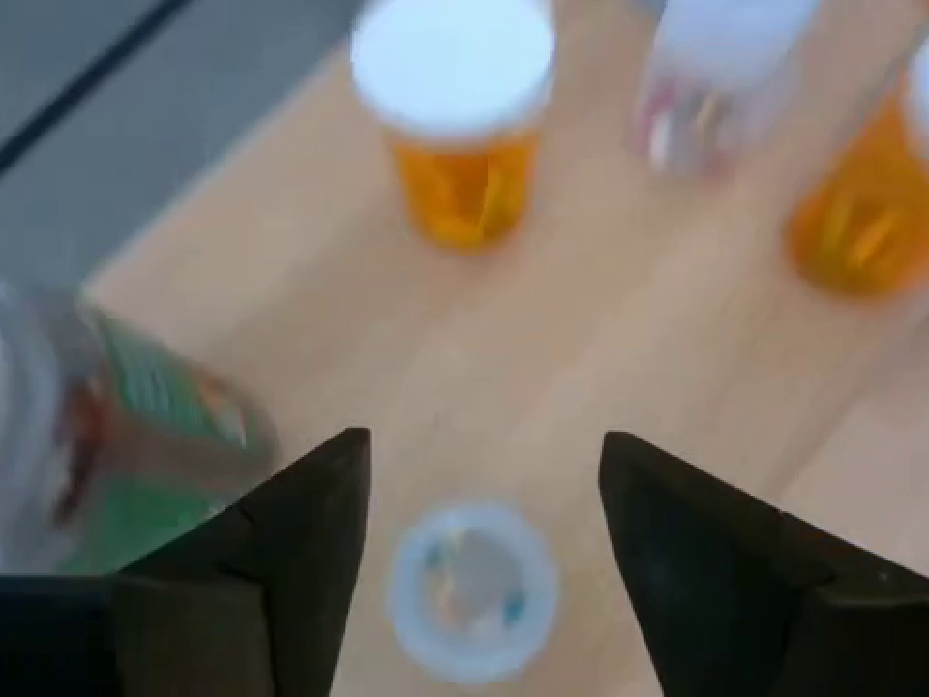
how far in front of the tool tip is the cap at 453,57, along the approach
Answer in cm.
5.3 cm more.

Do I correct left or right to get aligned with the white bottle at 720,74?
Going by the photo, right.

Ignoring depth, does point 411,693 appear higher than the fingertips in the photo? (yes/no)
No.

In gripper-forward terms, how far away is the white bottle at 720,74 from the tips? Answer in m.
Roughly 0.077 m.

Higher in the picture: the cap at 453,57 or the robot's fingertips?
In the picture, the cap at 453,57 appears higher than the robot's fingertips.

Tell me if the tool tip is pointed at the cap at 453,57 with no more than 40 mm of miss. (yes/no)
no

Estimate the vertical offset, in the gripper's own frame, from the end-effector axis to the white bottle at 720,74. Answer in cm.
Move 6.8 cm up.

